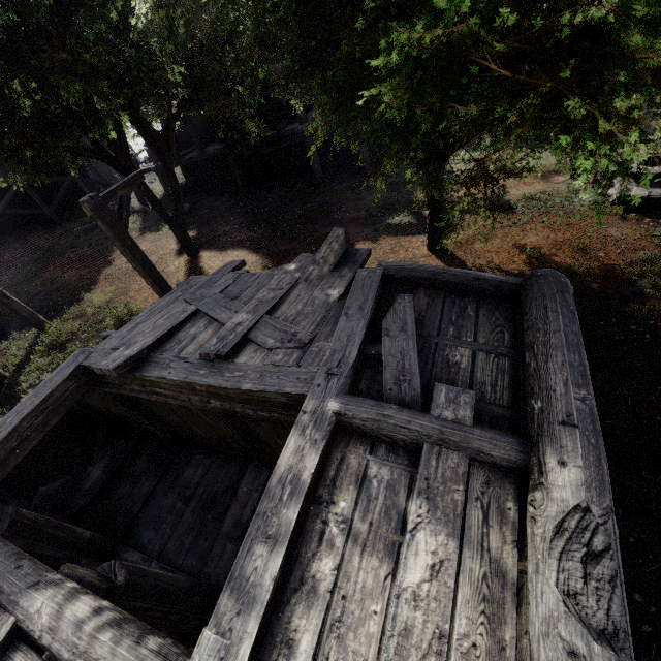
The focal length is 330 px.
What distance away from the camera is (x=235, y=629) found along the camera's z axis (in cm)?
234

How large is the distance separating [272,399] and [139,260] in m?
5.48

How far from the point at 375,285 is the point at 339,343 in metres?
1.03

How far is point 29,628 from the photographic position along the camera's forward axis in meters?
2.74

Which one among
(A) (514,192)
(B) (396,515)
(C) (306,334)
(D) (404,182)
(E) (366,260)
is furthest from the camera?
(D) (404,182)

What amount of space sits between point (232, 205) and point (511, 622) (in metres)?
18.7

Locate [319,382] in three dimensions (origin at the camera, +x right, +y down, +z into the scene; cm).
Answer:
(-12, 57, 359)

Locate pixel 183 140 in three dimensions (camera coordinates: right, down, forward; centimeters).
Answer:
(-855, -1101, 1920)

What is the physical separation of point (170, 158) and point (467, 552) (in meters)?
14.5

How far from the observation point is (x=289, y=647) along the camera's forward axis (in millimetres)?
2334

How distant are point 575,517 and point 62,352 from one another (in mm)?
14454

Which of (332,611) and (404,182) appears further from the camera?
(404,182)

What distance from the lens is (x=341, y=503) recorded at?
2918 millimetres

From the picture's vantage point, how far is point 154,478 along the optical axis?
7078mm

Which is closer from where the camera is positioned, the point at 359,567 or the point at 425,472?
the point at 359,567

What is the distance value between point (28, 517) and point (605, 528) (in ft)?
23.0

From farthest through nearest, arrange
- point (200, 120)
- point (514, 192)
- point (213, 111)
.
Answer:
point (200, 120) > point (514, 192) > point (213, 111)

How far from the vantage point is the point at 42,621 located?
2.71 meters

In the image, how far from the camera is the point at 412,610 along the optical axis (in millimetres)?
2367

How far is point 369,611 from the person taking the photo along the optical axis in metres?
2.44

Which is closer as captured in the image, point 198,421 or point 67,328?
point 198,421

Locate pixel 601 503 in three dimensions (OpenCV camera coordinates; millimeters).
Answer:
(1913, 1221, 2332)

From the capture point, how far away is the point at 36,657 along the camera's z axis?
2.68 m
